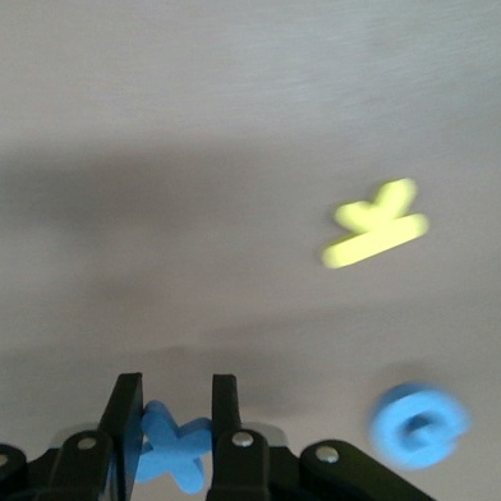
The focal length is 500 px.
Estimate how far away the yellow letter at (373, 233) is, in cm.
17.9
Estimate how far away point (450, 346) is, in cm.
18.9
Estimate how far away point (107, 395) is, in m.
0.194
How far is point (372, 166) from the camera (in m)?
0.175
